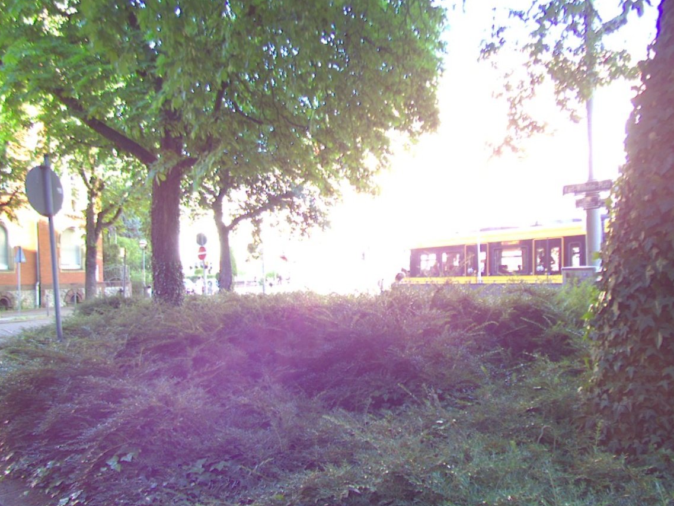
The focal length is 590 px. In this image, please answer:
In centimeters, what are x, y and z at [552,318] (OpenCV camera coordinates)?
(230, 68, 639)

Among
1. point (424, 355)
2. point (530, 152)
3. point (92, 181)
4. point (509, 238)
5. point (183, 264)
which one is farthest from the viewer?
point (92, 181)

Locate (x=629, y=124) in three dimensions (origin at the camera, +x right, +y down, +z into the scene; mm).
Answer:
(1809, -771, 3751)

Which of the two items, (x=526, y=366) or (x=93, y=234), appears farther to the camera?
(x=93, y=234)

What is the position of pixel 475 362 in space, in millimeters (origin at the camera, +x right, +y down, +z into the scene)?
(1267, 974, 5403)

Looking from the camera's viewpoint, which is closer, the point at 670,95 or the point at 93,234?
the point at 670,95

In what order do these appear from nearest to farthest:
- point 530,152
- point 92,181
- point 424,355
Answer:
point 424,355 → point 530,152 → point 92,181

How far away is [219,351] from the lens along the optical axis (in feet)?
17.0

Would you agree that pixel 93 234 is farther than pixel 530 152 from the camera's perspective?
Yes

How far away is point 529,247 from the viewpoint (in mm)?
26348

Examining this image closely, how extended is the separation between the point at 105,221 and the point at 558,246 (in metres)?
24.3

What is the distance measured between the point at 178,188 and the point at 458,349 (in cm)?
1007

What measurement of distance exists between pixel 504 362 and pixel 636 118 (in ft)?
10.2

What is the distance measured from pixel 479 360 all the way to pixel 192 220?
61.3ft

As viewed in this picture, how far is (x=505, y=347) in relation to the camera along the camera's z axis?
6.07 metres

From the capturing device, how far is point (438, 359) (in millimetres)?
5036

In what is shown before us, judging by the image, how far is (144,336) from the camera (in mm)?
5499

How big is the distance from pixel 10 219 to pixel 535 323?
26.6 meters

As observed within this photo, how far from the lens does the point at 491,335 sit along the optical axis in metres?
6.23

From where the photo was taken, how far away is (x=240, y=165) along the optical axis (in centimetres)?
1244

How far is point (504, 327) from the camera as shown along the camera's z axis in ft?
20.7

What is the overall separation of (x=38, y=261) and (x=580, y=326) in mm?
32272

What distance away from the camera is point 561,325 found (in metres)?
6.10
